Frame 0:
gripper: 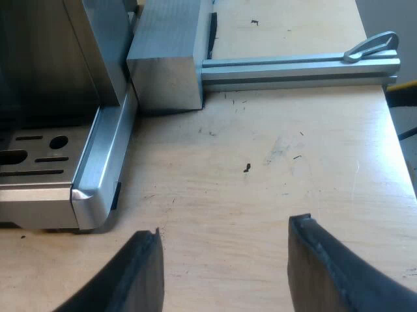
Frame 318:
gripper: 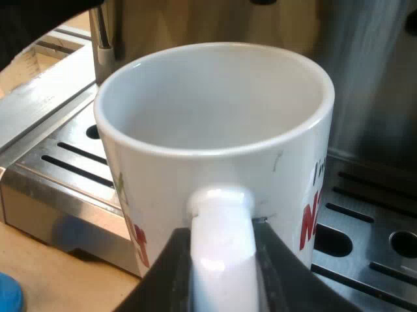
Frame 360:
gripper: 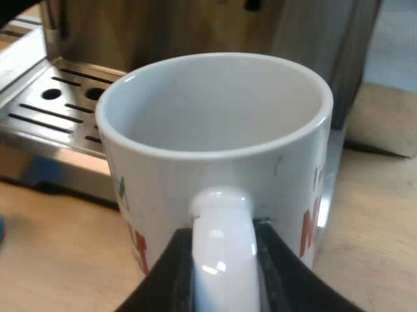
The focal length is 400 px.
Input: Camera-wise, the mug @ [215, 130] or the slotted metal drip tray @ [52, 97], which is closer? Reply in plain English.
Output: The mug is closer.
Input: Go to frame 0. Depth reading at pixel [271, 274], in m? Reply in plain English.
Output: Looks like 0.350 meters.
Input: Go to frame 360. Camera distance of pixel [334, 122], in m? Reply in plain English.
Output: Somewhere near 0.367 meters.
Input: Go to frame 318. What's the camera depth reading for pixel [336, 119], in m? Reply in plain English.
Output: The camera is 0.268 meters from pixel [336, 119].
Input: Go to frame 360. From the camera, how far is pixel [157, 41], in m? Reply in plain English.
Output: I'd estimate 0.367 meters.
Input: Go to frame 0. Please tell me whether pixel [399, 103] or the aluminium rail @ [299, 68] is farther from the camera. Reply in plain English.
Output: Pixel [399, 103], it's more distant.
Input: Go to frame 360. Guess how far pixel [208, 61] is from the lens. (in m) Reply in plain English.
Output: The camera is 0.164 meters from pixel [208, 61].
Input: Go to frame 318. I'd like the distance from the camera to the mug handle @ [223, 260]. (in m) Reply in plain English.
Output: Approximately 0.092 meters.
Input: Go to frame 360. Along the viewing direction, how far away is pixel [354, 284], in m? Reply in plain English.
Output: The depth is 0.322 meters.
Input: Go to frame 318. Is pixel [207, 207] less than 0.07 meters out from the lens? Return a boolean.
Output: False
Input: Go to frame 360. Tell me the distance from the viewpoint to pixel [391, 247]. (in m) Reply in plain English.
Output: Depth: 0.348 meters.
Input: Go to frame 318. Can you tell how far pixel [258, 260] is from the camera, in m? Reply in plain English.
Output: Estimated at 0.092 meters.
